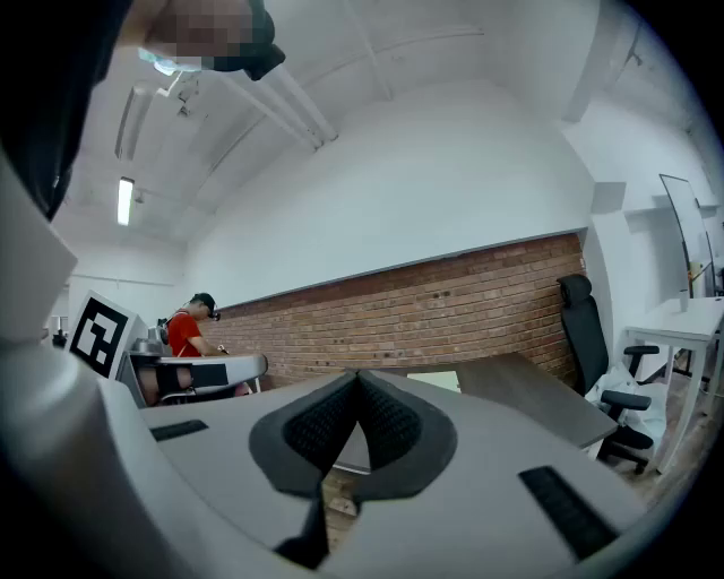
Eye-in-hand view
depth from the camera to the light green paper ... 25.3 inches
